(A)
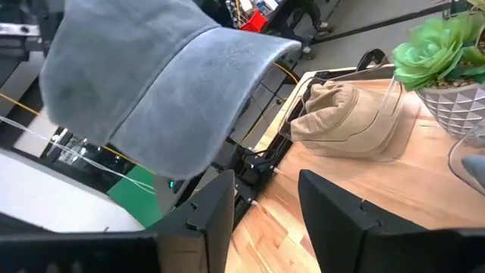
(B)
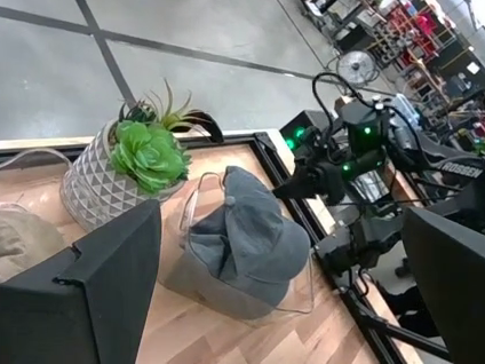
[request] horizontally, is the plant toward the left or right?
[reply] left
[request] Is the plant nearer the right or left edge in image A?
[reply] right
